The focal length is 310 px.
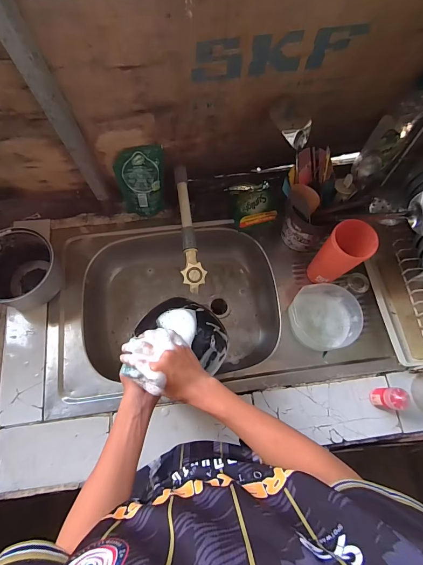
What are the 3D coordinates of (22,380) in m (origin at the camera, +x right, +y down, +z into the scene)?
(-0.413, 0.215, 0.661)

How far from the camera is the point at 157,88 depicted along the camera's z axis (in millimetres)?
557

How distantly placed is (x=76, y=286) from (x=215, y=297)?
365 millimetres

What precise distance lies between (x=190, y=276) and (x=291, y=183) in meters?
0.31

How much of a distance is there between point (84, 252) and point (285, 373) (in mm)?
572

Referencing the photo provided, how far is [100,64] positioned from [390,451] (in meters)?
1.13

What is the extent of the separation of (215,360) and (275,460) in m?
0.19

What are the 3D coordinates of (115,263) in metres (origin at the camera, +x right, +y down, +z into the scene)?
(-0.266, -0.052, 0.849)

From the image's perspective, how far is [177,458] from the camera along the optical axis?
19.44 inches

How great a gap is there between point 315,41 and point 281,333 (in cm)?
55.9

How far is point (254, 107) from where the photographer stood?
2.118ft

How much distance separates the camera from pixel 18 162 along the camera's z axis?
2.205 ft

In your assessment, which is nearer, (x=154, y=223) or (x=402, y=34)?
(x=402, y=34)

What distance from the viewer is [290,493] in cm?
32.2

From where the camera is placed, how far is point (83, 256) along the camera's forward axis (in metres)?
0.78

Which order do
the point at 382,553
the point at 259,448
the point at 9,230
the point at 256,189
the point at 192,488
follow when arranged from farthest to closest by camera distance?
1. the point at 256,189
2. the point at 9,230
3. the point at 259,448
4. the point at 192,488
5. the point at 382,553

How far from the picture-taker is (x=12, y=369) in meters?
0.67

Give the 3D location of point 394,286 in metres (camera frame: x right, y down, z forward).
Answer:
(0.435, 0.009, 0.738)

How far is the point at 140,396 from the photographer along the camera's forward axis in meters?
0.50

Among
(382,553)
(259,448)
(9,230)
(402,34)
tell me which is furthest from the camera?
(9,230)

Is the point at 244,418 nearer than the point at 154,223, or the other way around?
the point at 244,418

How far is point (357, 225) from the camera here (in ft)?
2.01
